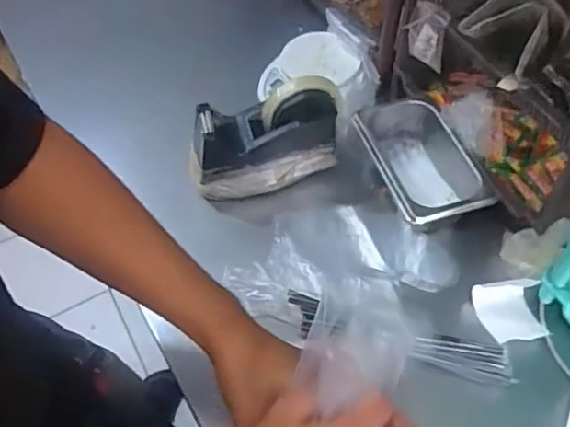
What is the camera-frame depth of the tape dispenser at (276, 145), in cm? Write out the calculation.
Edge pixels: (189, 163), (344, 121)
True span parallel to the image plane ≈ 18.0 cm
Span in the image = √((344 - 189)² + (163 - 121)²) = 161 px
Focal length ≈ 580 px
Distance from the camera = focal length · true span / span in the image = 580 · 18.0 / 161 = 64.8 cm
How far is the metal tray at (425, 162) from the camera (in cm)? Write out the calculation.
Edge pixels: (385, 103), (456, 215)
True span parallel to the image plane ≈ 15.2 cm
Span in the image = √((456 - 385)² + (215 - 103)²) = 133 px
Distance from the camera = focal length · true span / span in the image = 580 · 15.2 / 133 = 66.3 cm
